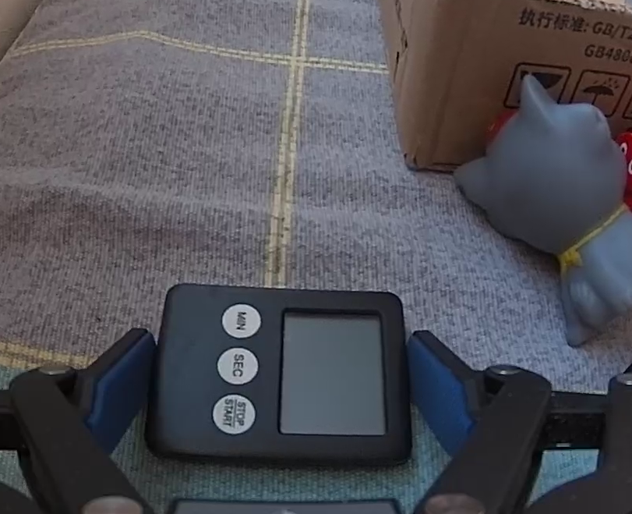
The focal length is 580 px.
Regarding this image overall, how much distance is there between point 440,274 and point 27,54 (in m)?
0.204

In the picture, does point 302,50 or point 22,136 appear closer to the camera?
point 22,136

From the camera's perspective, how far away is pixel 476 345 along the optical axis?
170 millimetres

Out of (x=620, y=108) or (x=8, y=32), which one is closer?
(x=620, y=108)

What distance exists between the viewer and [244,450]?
0.131m

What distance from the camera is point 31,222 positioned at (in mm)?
175

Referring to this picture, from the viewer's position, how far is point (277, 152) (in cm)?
20.7

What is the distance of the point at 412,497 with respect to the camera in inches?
5.45

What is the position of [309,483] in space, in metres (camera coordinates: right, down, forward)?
(-0.001, 0.057, 0.138)

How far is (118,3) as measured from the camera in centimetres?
25.5

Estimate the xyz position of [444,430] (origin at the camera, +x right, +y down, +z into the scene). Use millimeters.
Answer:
(27, 37, 118)

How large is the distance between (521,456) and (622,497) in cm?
1.7

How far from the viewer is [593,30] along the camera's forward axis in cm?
15.3

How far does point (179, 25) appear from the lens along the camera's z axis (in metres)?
0.244

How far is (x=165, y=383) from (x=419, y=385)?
0.061 metres

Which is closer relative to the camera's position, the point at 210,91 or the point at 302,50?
the point at 210,91

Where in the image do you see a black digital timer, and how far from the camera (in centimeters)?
(279,374), 14.0 centimeters

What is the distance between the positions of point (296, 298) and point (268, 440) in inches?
1.46
